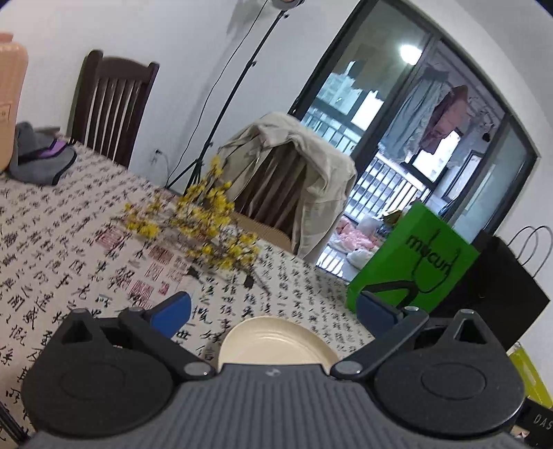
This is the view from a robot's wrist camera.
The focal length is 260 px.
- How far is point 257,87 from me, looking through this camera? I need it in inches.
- 58.5 in.
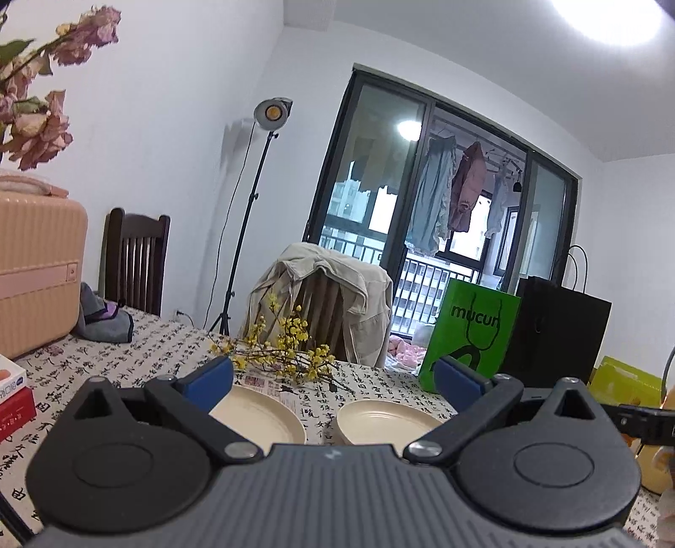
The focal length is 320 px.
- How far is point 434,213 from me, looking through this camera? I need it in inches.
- 110.0 in.
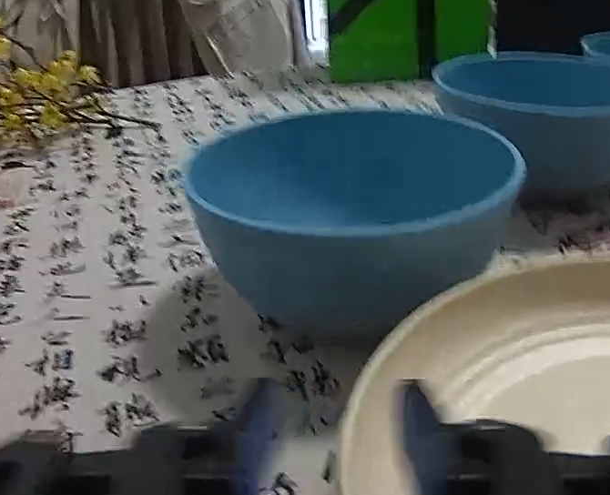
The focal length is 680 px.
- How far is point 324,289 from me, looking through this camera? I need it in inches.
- 10.3 in.
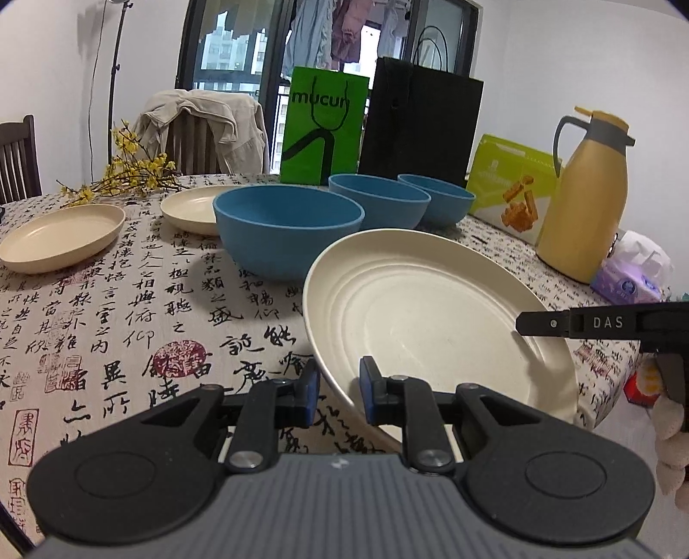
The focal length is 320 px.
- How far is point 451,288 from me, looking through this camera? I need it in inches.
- 10.0 in.
